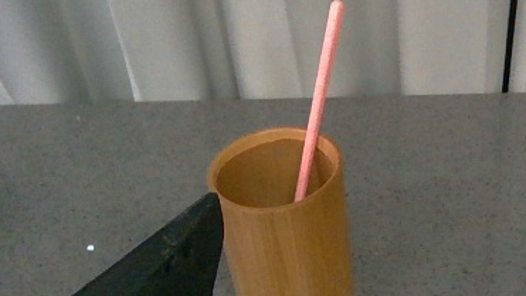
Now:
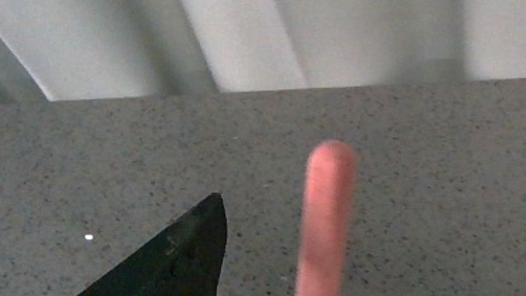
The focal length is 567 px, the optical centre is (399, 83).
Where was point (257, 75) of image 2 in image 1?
[272, 84]
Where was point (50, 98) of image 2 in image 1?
[137, 98]
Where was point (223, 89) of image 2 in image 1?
[249, 96]
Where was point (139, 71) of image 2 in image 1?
[197, 76]
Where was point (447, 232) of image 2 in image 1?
[382, 156]
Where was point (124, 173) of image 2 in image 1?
[188, 129]
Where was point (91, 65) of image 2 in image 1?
[170, 72]
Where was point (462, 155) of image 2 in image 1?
[394, 124]
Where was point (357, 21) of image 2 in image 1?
[336, 51]
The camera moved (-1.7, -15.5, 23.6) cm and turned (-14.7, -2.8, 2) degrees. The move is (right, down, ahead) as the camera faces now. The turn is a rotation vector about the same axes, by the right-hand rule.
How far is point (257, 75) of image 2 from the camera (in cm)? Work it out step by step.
Same point in image 1: (272, 84)
Lens distortion: small
With the camera's turn undone = (272, 84) rotated by (14.7, 2.8, -2) degrees = (295, -60)
Disparity in y = -60 - 75 = -135 px
Pixels from centre = -60 - 83 = -143 px
Depth = (focal length · move down - pixels from centre · move ahead) / disparity = (567 · (-15.5) - (-143) · 23.6) / (-135) = (-8788.5 - (-3374.8)) / (-135) = -5413.7 / (-135) = 40.1 cm
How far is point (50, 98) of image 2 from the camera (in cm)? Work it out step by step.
Same point in image 1: (137, 98)
Lens distortion: small
With the camera's turn undone = (137, 98) rotated by (14.7, 2.8, -2) degrees = (162, -40)
Disparity in y = -40 - 98 = -138 px
Pixels from centre = -40 - 83 = -123 px
Depth = (focal length · move down - pixels from centre · move ahead) / disparity = (567 · (-15.5) - (-123) · 23.6) / (-138) = (-8788.5 - (-2902.8)) / (-138) = -5885.7 / (-138) = 42.6 cm
